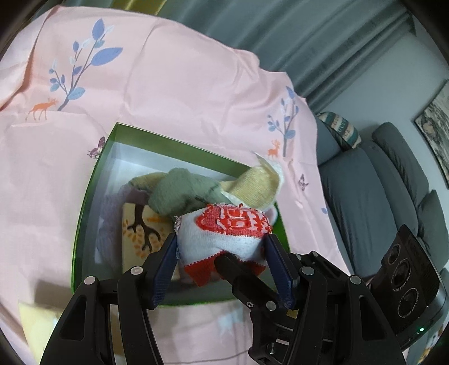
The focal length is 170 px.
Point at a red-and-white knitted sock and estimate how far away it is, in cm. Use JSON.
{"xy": [232, 233], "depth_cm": 10.3}
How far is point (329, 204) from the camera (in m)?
0.748
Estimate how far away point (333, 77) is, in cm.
85.6
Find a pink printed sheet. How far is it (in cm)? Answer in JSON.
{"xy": [168, 93], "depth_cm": 31.4}
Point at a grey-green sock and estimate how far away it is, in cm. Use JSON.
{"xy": [182, 193], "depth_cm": 15.2}
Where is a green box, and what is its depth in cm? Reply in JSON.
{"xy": [84, 224], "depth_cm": 12.0}
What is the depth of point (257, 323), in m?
0.079
